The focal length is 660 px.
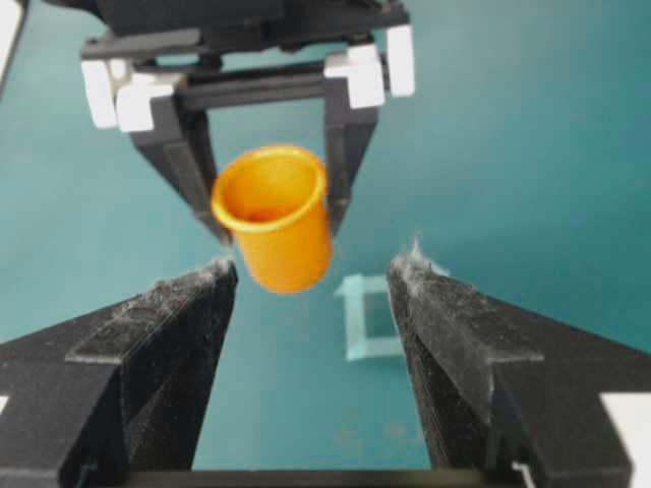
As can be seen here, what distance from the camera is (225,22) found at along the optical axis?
207 millimetres

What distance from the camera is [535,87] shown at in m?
0.53

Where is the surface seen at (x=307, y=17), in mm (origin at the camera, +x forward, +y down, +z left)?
(283, -101, 6)

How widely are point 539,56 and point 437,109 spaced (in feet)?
0.33

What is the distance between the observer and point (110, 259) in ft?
1.60

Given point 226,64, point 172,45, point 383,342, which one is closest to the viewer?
point 172,45

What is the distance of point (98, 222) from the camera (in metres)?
0.51

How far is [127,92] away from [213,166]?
0.200 ft

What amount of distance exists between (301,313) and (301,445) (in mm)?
89

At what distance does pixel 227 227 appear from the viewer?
32.4 centimetres

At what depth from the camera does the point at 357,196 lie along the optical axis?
19.38 inches

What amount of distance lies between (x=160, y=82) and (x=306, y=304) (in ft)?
0.63

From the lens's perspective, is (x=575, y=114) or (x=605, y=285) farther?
(x=575, y=114)

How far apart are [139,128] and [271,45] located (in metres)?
0.07

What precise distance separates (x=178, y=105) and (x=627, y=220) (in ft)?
1.03

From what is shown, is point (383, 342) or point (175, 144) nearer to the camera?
point (175, 144)

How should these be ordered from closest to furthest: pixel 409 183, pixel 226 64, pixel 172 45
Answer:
pixel 172 45 < pixel 409 183 < pixel 226 64

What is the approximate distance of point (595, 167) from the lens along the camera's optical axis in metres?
0.48

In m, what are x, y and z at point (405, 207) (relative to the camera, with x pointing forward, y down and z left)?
(0.481, -0.033, -0.061)

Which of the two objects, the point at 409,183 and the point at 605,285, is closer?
the point at 605,285

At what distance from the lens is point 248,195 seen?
1.179 ft

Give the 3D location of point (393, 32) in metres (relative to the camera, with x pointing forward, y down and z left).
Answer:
(0.286, -0.096, -0.031)

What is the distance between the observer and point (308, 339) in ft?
1.42
